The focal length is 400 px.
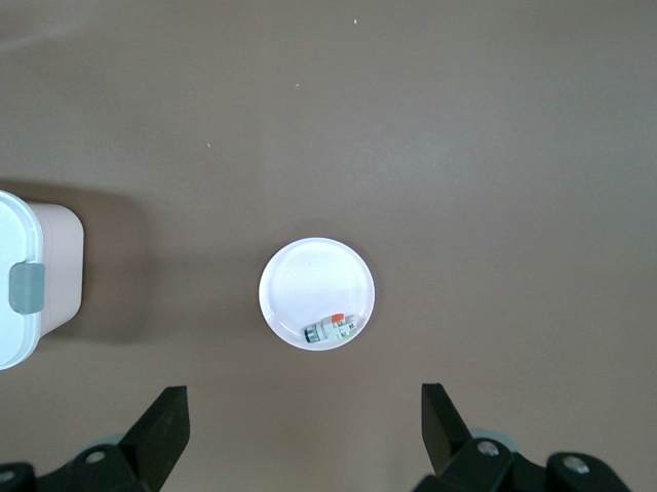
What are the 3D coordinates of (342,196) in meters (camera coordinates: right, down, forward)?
(0.018, -0.081, 0.631)

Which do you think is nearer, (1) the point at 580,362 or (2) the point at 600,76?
(2) the point at 600,76

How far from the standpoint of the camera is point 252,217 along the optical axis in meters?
0.638

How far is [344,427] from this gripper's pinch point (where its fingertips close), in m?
0.574

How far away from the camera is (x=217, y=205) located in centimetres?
63.7

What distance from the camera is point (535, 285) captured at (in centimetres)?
64.3

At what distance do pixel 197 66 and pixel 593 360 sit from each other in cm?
79.9

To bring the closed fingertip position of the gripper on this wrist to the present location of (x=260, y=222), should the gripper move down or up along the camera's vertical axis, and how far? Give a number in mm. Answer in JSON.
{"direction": "up", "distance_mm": 99}

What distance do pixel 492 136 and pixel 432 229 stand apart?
0.556 ft

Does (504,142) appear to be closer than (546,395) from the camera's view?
Yes

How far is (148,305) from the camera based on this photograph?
0.659 meters

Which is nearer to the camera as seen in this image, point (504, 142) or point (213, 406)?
point (504, 142)

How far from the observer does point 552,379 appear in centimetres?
66.2

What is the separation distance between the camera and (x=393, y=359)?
662 millimetres

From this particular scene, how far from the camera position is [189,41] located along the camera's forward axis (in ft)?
1.990

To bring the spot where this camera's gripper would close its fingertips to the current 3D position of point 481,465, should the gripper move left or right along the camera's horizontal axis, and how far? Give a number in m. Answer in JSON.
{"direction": "right", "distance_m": 0.048}

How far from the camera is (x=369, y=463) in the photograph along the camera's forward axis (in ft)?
2.252

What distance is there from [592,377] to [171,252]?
0.730 meters

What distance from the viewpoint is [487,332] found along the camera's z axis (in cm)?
65.4

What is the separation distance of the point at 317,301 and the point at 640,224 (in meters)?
0.530

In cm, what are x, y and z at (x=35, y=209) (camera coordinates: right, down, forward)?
(-40.8, -5.3, 54.3)

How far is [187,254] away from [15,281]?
0.225m

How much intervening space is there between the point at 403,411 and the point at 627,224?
473 mm

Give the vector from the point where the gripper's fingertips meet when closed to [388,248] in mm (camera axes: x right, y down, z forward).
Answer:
(103, -58, 476)

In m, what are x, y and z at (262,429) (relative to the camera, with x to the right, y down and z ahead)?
(-0.118, 0.315, 0.682)
